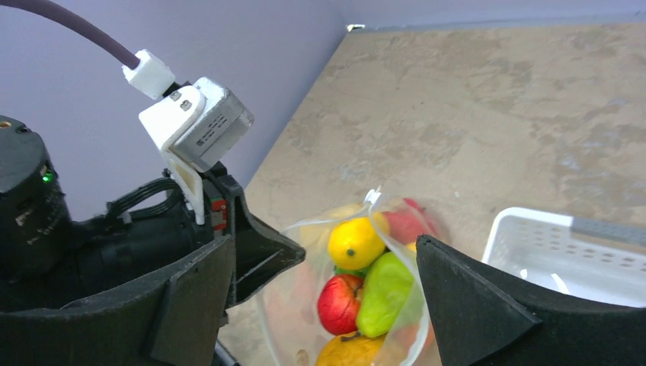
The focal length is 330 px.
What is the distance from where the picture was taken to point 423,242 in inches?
5.48

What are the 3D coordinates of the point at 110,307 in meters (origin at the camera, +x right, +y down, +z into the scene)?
(-0.047, 0.025, 0.069)

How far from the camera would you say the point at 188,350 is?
0.330ft

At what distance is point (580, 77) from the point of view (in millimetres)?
459

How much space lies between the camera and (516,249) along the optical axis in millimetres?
376

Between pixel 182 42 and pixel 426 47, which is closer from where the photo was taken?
pixel 182 42

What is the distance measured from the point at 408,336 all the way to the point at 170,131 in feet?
0.838

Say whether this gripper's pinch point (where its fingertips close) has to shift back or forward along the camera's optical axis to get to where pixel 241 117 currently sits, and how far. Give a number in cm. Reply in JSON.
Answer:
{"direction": "forward", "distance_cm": 2.6}

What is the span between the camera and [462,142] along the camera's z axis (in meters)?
0.505

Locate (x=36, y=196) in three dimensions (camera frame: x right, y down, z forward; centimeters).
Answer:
(-12.0, 0.4, 13.4)

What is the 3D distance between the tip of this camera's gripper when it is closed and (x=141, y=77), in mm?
131

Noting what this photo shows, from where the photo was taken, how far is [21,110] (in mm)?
464

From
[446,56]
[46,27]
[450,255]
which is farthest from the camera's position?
[446,56]

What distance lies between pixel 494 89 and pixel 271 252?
1.483 ft

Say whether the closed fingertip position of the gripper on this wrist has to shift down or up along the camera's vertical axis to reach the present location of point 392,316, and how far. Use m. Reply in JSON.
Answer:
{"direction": "down", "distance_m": 0.095}

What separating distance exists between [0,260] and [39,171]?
0.135 feet

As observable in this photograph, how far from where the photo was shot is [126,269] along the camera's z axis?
0.181 meters

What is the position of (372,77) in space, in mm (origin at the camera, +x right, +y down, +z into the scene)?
(90, -227, 683)

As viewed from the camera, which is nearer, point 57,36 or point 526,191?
point 526,191

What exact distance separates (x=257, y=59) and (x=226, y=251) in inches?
25.24

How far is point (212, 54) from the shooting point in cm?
62.8

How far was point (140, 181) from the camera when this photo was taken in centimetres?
59.8

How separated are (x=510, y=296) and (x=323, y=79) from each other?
2.444ft

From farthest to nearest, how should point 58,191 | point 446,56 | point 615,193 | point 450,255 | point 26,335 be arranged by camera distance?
point 446,56 → point 615,193 → point 58,191 → point 450,255 → point 26,335

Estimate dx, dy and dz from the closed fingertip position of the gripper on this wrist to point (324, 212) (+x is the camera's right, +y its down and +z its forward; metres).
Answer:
(-0.006, 0.017, 0.427)

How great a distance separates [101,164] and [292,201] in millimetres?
328
